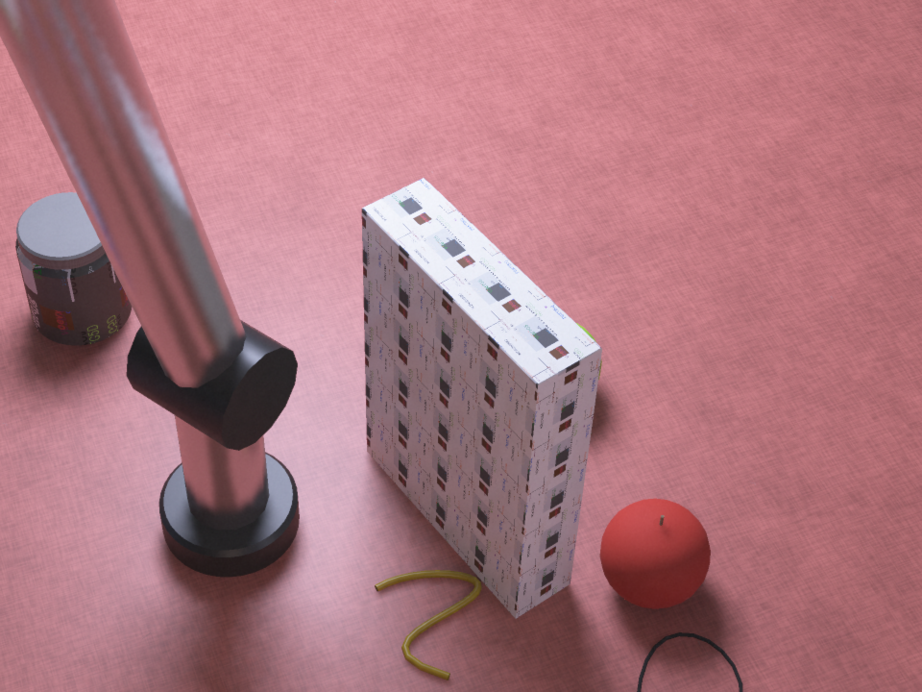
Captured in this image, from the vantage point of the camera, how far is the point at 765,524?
1395 mm

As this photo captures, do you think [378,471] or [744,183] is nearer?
[378,471]

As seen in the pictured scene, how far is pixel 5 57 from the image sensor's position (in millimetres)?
1748

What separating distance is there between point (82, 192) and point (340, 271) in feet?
1.847

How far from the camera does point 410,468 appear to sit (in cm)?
136.7

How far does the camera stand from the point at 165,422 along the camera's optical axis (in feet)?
4.744

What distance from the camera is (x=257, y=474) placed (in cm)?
130.7

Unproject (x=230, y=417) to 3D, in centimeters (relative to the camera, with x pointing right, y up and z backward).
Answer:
(-16.0, -5.0, -119.7)

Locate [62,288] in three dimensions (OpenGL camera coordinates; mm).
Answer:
(-331, 48, -1437)

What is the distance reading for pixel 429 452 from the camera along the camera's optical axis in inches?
51.94

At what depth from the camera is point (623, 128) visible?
1704 mm

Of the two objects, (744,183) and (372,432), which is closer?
(372,432)

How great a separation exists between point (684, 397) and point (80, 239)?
52.6cm

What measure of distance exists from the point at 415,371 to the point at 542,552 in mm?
164

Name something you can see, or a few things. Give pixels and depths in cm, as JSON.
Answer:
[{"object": "jar", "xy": [68, 273], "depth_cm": 142.8}]

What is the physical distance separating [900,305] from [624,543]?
1.381ft

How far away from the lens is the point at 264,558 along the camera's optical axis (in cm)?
134.0

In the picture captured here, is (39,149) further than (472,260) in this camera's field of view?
Yes
